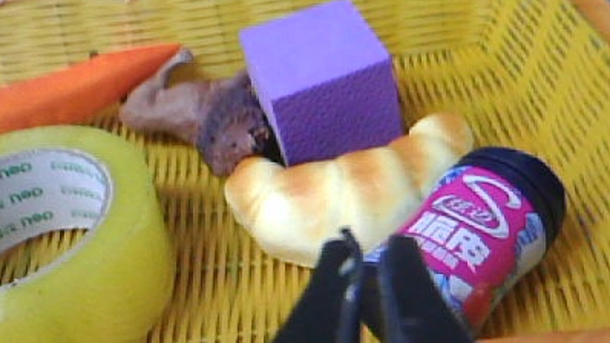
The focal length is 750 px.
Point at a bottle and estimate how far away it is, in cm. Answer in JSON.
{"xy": [489, 221], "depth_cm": 26.8}
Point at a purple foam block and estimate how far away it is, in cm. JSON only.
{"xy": [319, 68], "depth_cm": 34.1}
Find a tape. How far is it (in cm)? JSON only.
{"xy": [26, 340], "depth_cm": 25.8}
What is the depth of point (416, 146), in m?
0.322
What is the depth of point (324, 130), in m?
0.348
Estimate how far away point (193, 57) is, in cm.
43.2
